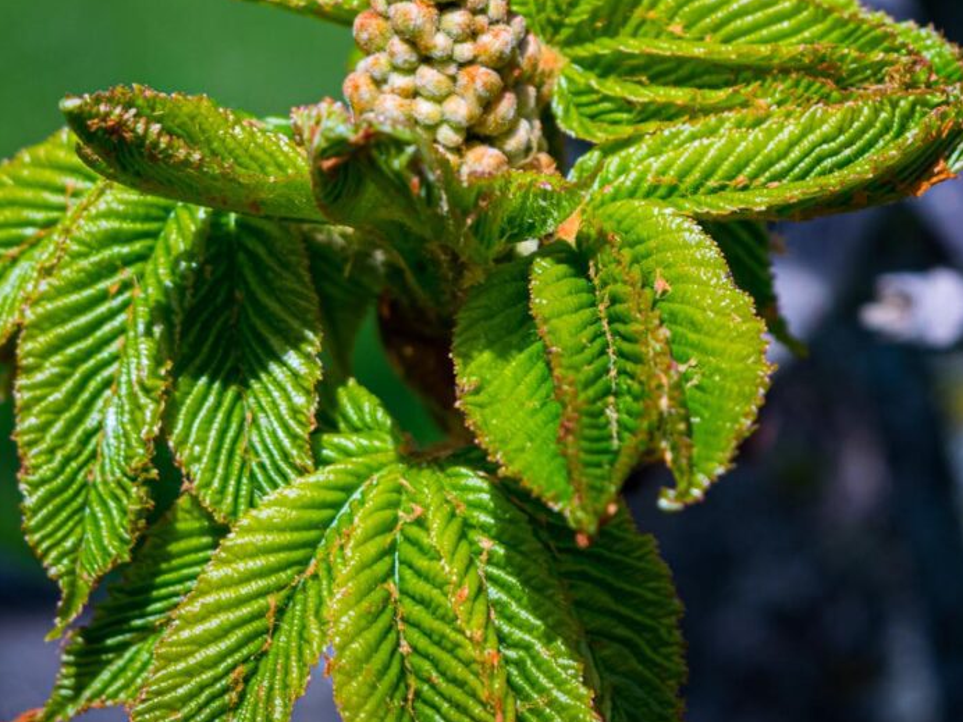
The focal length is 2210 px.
Looking through the camera, the green leaflet near <99, 381> is about 258 millimetres away.
The camera is separated from the spot at pixel <458, 53> by 256 millimetres.
The direct distance between the green leaflet near <99, 381> and the flower bud cluster near <450, 42> works out to 57 millimetres.
The flower bud cluster near <450, 42> sits 256 millimetres from the camera.
The photo places the spot at pixel <105, 361> at a depth of 259 millimetres.
The vector from the spot at pixel <330, 426> to the spot at pixel <105, 361> has a length of 30 millimetres.
The actual distance between the spot at pixel <361, 450> and the spot at pixel <458, 53> is close to 50 millimetres.
